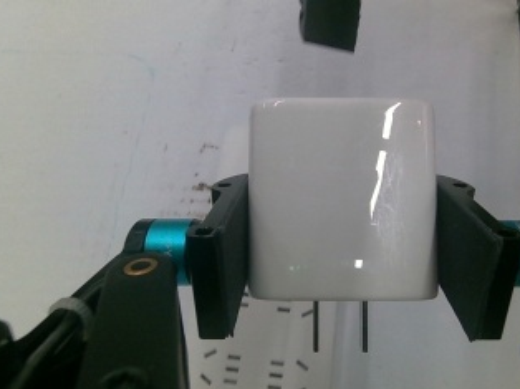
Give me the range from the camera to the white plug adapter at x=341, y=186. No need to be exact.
10 centimeters

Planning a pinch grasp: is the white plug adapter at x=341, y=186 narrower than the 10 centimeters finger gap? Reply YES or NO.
YES

